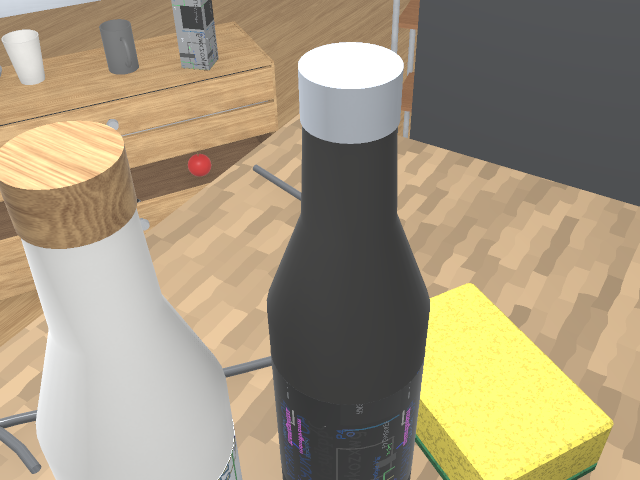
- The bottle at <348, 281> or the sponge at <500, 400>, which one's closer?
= bottle
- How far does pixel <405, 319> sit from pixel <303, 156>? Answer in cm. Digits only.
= 6.7
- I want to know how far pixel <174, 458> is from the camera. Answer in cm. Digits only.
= 20.4
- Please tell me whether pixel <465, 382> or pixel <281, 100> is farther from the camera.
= pixel <281, 100>
